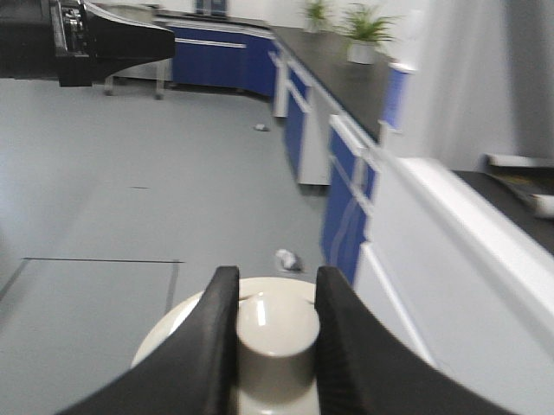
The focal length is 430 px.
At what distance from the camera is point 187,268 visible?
5.977 feet

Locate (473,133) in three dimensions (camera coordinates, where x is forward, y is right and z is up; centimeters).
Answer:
(75.1, 34.3, 10.4)

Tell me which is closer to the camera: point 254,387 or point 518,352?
point 254,387

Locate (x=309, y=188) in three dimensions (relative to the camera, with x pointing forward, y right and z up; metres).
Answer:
(2.706, 0.200, 0.026)

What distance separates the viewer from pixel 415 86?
71.7 centimetres

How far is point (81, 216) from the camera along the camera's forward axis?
6.882 ft

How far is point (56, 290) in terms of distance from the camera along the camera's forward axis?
160.6 cm

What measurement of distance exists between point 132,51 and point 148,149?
2.817 metres

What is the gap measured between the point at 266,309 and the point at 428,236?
1.915 feet

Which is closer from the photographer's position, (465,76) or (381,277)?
(465,76)

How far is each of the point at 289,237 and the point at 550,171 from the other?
1.468 metres

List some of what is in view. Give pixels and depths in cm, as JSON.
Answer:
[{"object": "small crumpled scrap", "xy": [287, 259], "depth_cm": 191.0}]

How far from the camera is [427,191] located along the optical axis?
0.655m

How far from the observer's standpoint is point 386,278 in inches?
32.04

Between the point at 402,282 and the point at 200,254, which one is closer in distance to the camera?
the point at 402,282

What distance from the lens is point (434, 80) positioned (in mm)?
704

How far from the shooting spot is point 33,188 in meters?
2.309

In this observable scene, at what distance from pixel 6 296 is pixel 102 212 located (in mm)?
675
